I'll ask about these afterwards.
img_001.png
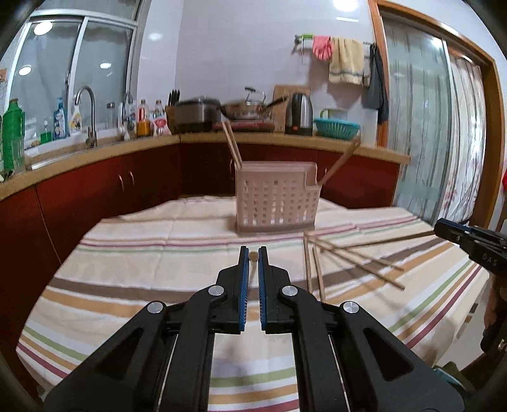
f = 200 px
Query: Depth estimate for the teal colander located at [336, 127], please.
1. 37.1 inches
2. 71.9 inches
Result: 1
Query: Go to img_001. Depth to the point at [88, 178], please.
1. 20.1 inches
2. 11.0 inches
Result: 1
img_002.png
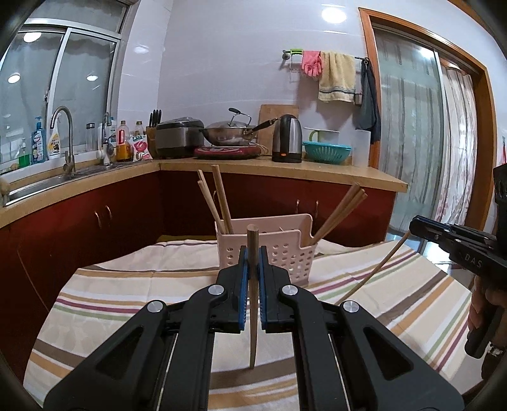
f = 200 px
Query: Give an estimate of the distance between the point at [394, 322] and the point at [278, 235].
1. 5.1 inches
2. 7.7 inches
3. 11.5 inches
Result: 3
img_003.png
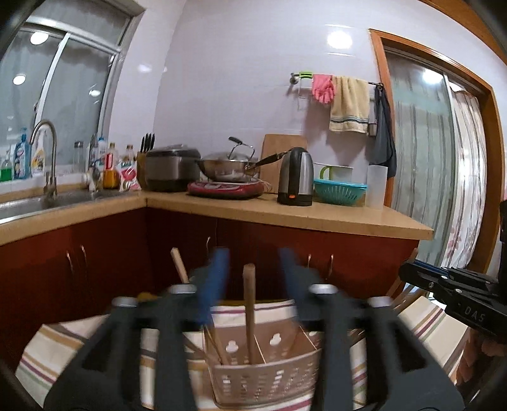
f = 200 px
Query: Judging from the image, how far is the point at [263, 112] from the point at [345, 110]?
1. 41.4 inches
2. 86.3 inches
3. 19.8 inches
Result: 3
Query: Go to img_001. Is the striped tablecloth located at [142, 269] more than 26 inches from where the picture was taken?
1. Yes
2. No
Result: 2
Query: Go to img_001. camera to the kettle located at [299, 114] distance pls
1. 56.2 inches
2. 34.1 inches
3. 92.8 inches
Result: 2
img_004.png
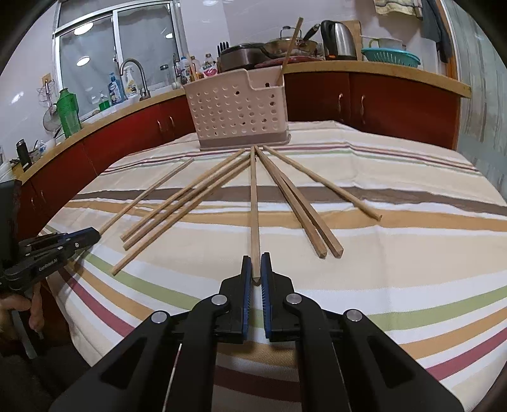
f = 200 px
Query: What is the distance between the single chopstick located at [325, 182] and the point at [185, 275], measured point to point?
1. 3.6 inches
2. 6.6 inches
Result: 2
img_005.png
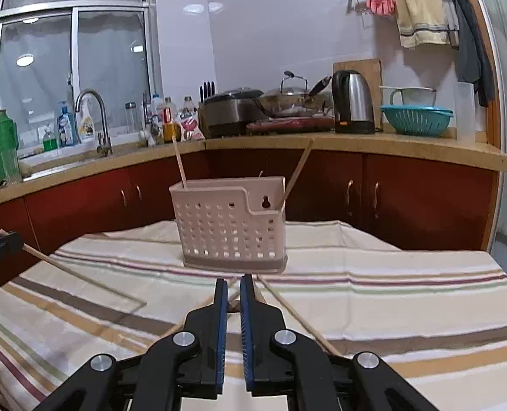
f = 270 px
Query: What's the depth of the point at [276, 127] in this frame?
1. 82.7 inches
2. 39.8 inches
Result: 2
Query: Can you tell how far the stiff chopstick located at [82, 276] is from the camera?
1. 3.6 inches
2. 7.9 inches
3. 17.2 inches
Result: 3
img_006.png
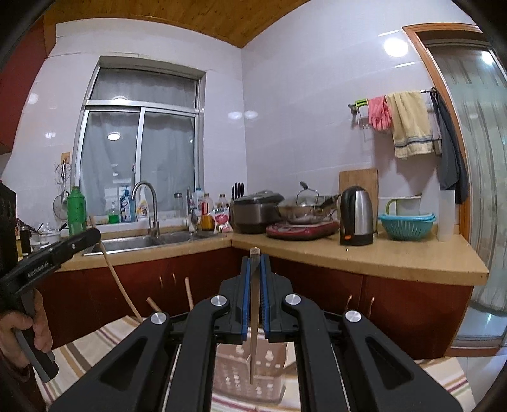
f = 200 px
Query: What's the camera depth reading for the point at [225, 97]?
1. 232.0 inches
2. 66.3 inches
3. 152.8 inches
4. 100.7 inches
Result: 2
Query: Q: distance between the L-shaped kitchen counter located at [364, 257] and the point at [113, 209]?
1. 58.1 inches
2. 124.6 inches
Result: 1
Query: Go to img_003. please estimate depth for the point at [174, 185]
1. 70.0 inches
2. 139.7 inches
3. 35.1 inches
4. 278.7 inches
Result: 3
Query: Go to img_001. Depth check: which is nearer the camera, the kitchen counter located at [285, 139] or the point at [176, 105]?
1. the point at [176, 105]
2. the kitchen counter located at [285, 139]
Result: 2
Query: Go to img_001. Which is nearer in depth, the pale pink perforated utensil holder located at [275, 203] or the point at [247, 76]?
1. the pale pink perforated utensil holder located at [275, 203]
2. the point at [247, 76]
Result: 1
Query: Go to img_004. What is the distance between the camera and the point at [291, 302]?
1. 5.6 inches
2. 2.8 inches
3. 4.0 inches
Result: 2
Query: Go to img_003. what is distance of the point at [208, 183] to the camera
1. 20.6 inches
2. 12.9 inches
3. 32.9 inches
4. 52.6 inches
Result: 3
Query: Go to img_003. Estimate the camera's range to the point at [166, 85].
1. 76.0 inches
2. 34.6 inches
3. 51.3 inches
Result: 3
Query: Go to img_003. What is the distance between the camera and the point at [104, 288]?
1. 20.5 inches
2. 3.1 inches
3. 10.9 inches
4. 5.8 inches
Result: 1
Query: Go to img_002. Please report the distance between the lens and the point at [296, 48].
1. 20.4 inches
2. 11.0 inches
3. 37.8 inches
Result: 3
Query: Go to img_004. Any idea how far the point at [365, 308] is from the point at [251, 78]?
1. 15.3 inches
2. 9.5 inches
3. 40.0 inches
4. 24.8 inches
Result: 1
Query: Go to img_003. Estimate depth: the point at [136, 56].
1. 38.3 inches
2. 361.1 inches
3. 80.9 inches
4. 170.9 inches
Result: 1
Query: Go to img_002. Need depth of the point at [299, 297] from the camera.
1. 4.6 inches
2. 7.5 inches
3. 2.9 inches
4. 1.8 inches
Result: 3
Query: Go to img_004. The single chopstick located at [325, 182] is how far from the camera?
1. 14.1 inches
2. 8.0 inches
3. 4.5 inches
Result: 2
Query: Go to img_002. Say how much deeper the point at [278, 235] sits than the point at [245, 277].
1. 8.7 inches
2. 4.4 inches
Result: 1
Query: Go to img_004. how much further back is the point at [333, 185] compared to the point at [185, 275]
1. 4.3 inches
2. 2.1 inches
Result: 2
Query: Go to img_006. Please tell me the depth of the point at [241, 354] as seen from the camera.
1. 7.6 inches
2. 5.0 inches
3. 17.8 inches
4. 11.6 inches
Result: 4
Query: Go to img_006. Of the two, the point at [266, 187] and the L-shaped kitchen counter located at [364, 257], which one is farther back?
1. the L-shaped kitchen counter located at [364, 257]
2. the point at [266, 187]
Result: 2
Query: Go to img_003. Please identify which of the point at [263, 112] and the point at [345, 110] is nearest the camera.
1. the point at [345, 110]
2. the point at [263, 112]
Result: 1
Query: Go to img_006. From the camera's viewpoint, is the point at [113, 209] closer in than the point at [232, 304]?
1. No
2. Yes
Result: 1
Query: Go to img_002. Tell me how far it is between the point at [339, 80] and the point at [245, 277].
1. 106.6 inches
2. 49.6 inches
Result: 2
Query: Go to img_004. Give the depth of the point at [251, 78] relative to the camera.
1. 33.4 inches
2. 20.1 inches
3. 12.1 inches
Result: 3
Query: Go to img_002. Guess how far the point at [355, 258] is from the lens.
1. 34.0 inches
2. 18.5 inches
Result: 2
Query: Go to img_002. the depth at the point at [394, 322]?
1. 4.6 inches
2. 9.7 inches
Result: 2
